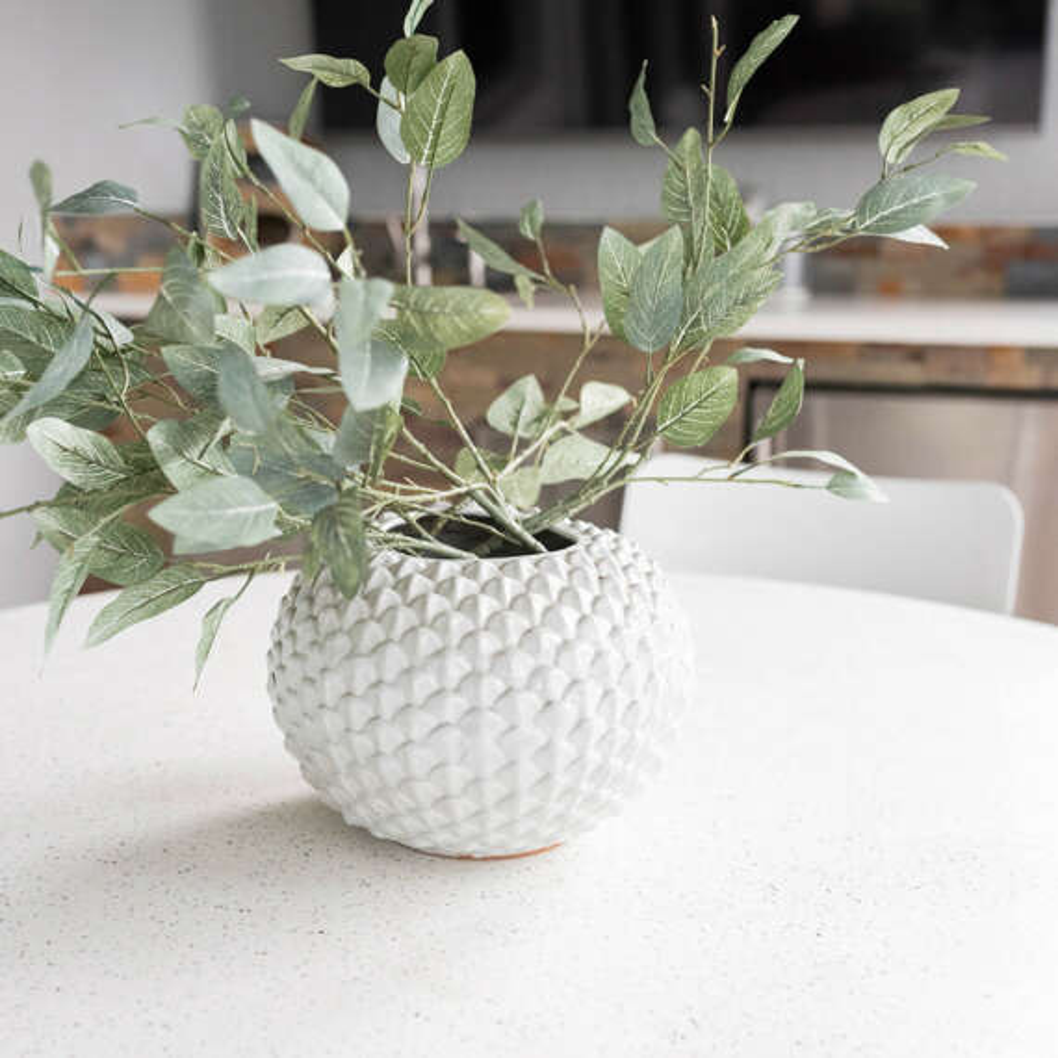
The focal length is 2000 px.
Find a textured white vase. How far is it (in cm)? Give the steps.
Position in the image: (481, 691)
Endpoints: (277, 721), (685, 665)
Apparent size = sqrt((685 - 277)^2 + (721 - 665)^2) = 412 px
Actual size ≈ 24.0 cm
Depth = focal length * actual size / apparent size = 2000 * 24.0 / 412 = 116.5 cm
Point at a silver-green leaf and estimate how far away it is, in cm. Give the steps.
Position in the image: (219, 515)
Endpoints: (151, 516), (277, 513)
Apparent size = sqrt((277 - 151)^2 + (516 - 513)^2) = 126 px
Actual size ≈ 6.4 cm
Depth = focal length * actual size / apparent size = 2000 * 6.4 / 126 = 101.6 cm
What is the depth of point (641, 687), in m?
1.18
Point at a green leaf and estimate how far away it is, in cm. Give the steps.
Position in the image: (364, 351)
Endpoints: (357, 279), (375, 407)
Apparent size = sqrt((375 - 357)^2 + (407 - 279)^2) = 129 px
Actual size ≈ 6.3 cm
Depth = focal length * actual size / apparent size = 2000 * 6.3 / 129 = 97.7 cm
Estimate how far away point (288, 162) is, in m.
0.98
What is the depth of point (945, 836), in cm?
127.4
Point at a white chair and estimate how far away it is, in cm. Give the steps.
Position in the image: (834, 531)
Endpoints: (622, 513), (1019, 550)
Apparent size = sqrt((1019 - 622)^2 + (550 - 513)^2) = 399 px
Actual size ≈ 42.6 cm
Depth = focal length * actual size / apparent size = 2000 * 42.6 / 399 = 213.5 cm
